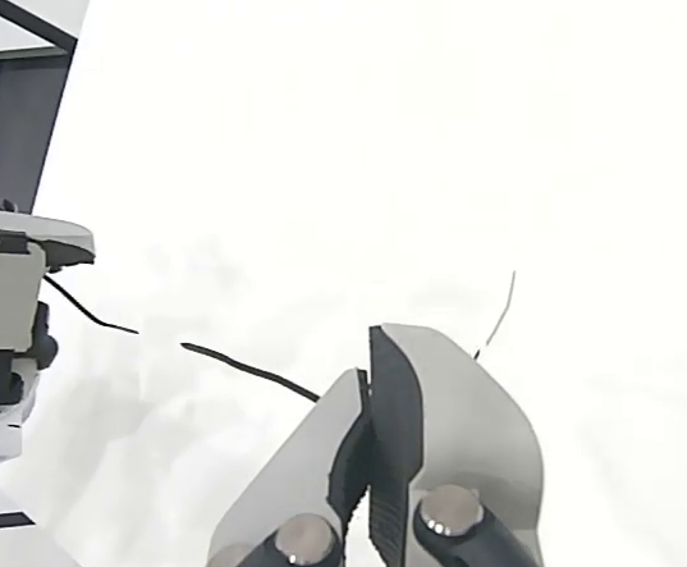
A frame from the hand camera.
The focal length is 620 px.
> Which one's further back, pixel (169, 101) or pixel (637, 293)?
pixel (169, 101)
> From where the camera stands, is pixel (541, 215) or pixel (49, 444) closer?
pixel (541, 215)
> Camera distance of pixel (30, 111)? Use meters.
about 1.058 m
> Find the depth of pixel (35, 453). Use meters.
about 0.523 m
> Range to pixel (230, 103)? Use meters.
about 0.455 m
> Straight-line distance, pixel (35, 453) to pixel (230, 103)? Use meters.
about 0.334 m
